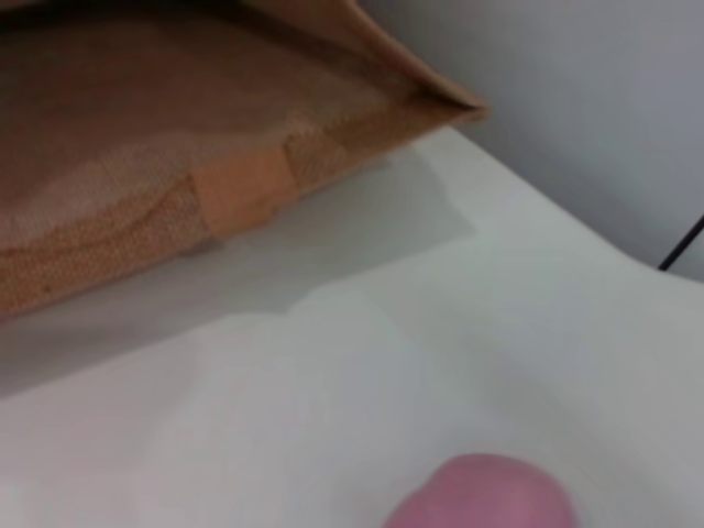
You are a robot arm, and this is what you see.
Point (513, 240) and point (260, 286): distance in metres? Roughly is fine. 0.12 meters
Camera distance of point (482, 241) in metres? Roughly is fine. 0.31 meters
does point (609, 317) sit further than 0.1 meters away from the lens Yes
0.8 meters: is point (396, 177) farther than that from the camera? No
